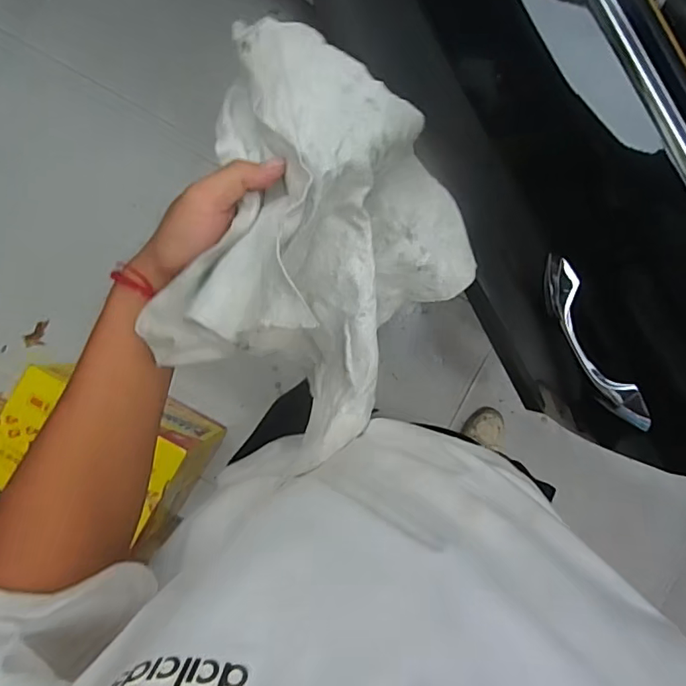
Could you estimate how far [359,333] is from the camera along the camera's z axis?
415 mm

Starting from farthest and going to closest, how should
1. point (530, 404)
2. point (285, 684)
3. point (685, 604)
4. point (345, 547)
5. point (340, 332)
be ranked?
point (685, 604) → point (530, 404) → point (340, 332) → point (345, 547) → point (285, 684)

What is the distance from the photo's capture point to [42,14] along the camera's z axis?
4.717 feet

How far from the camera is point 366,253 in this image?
40.3cm

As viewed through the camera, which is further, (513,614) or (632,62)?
(632,62)

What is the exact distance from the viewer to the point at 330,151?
35.6cm

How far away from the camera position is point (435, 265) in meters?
0.466

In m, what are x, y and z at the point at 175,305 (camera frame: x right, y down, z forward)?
(-0.111, -0.026, 0.358)

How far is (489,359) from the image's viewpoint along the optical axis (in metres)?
1.389

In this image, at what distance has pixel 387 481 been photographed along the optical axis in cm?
32.9

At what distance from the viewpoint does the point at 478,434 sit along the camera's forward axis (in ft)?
4.468

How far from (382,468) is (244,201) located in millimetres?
208

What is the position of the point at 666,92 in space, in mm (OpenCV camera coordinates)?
(298, -231, 431)

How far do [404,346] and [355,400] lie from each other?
100.1 centimetres

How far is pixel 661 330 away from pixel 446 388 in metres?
0.867

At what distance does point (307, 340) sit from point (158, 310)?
132mm

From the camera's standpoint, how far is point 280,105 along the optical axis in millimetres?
352

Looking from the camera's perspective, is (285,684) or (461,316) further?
(461,316)

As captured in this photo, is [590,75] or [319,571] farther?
[590,75]

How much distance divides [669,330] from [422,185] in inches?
13.34

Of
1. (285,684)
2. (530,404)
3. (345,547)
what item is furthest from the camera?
(530,404)

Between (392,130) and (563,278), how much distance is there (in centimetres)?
32.4

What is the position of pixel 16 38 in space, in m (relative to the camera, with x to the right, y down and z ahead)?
(-0.863, -0.820, 1.450)
